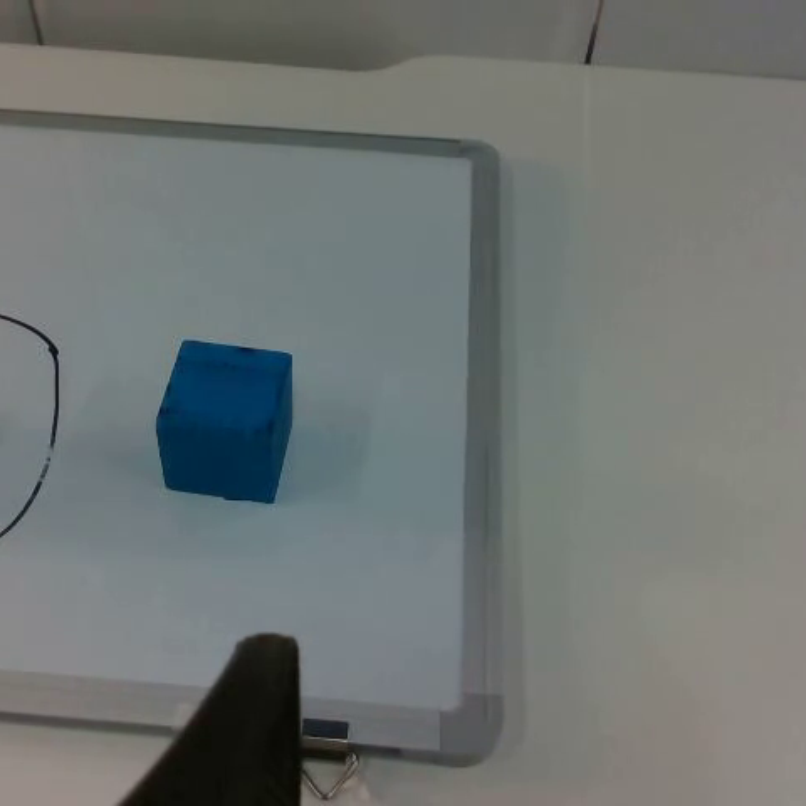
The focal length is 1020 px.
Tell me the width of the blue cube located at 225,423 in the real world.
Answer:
5.8 cm
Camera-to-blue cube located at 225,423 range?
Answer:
41.7 cm
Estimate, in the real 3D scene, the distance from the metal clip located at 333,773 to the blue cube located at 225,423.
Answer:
14.2 cm
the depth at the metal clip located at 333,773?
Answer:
38.1 cm
